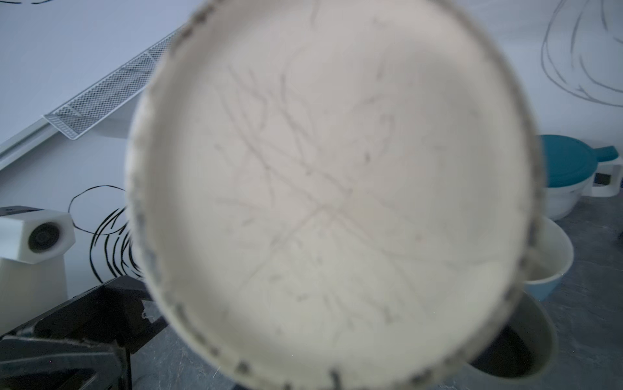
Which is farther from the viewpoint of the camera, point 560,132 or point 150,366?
point 150,366

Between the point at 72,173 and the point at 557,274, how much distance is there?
0.794 m

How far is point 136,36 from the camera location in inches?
19.16

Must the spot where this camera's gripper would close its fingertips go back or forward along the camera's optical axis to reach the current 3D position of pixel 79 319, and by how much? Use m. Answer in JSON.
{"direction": "forward", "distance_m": 0.085}

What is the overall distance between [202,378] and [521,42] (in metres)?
0.686

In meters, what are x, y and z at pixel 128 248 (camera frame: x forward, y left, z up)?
(0.585, 0.472, -0.137)

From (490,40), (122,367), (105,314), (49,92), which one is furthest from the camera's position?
(49,92)

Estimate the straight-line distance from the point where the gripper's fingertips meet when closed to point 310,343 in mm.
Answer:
43

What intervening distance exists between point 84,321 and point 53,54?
20.43 inches

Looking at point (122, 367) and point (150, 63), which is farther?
point (150, 63)

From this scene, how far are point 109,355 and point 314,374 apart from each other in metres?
0.155

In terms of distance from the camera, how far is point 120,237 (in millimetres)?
570

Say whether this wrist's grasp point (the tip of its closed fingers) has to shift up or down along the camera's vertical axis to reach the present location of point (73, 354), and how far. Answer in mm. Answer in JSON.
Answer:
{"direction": "down", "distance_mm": 40}

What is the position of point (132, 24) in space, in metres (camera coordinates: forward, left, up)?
(0.480, 0.378, 0.349)

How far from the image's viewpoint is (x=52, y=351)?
0.130m

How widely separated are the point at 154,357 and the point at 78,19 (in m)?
0.651

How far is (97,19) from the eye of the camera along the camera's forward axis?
44.6 cm

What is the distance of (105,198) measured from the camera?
53.0 centimetres

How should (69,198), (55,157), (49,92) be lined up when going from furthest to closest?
(69,198), (55,157), (49,92)

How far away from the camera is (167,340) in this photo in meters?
0.459

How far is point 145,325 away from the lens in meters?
0.210

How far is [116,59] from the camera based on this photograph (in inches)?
18.70

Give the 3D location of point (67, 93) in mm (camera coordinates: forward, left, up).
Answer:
(440, 479, 191)

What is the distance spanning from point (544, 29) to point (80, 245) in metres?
0.934

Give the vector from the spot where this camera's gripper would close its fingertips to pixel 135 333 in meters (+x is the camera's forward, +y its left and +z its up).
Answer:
(0.109, 0.157, -0.072)

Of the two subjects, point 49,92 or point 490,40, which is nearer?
point 490,40

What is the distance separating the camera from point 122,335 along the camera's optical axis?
20.3cm
